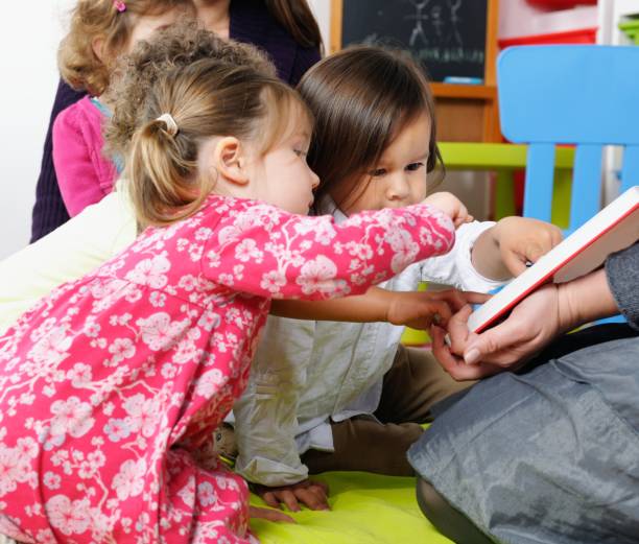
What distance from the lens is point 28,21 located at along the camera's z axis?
255 centimetres

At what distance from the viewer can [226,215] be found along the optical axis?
89cm

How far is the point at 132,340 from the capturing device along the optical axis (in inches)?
34.3

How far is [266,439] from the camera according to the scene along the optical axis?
1.11 m

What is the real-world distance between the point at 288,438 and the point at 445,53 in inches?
84.4

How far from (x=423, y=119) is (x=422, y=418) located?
1.65 feet

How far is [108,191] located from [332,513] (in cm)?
69

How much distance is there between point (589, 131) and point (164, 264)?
1190mm

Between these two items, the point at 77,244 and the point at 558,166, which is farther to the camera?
the point at 558,166

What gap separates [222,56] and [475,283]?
466mm

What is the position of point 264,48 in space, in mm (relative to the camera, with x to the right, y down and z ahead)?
(-101, -412, 1628)

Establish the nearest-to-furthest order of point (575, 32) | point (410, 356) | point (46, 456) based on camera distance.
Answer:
1. point (46, 456)
2. point (410, 356)
3. point (575, 32)

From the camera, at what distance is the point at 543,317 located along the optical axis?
0.93m

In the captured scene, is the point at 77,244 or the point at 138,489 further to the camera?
the point at 77,244

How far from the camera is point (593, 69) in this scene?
176 cm

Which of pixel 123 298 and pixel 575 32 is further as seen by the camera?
pixel 575 32

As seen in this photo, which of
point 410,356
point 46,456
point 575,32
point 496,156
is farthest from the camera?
point 575,32

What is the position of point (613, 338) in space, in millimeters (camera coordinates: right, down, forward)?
(334, 76, 1003)

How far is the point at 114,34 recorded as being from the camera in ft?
4.83

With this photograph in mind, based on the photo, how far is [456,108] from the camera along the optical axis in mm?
2998

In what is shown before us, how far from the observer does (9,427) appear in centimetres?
84

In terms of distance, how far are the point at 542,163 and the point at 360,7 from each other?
50.6 inches

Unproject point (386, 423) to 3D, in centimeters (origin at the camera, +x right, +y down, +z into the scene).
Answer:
(11, 24, 142)
